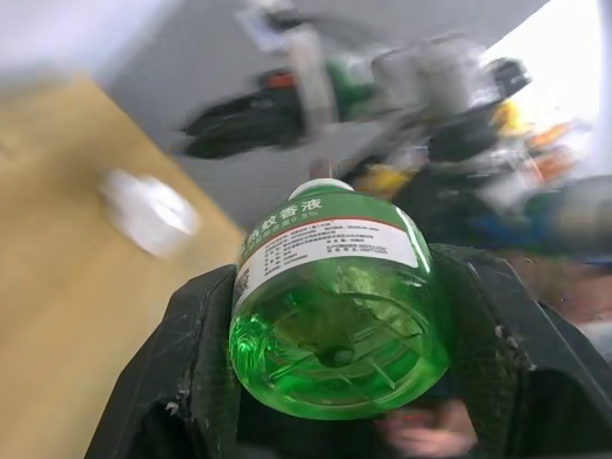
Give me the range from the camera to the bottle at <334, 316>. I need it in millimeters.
About 84 millimeters.

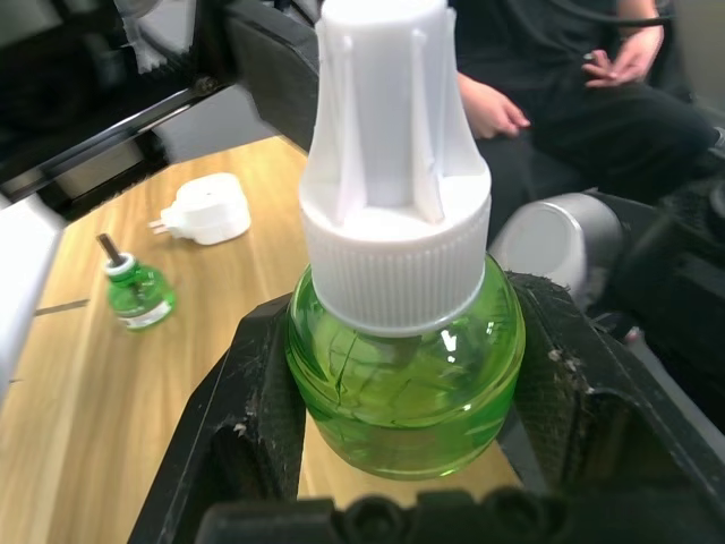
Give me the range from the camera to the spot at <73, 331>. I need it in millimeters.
About 325 millimeters.

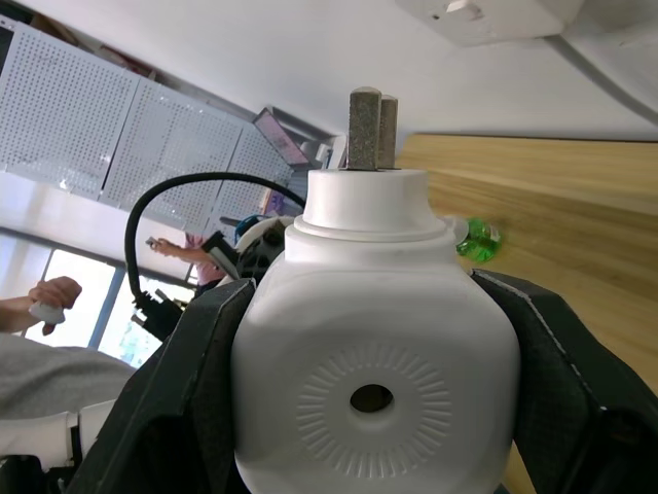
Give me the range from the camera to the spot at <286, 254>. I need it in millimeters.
About 90 millimeters.

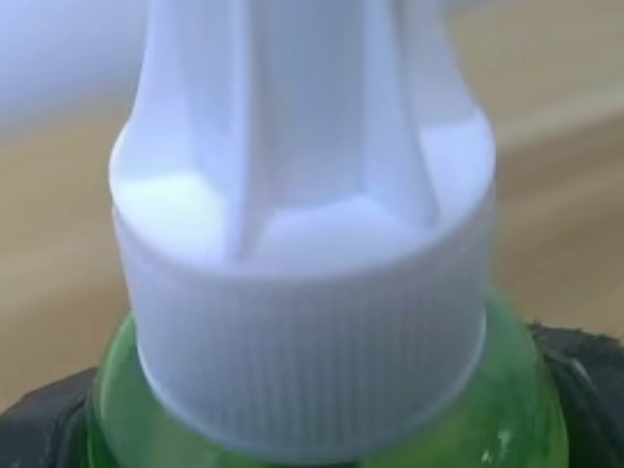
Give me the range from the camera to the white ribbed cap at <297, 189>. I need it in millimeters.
About 60 millimeters.

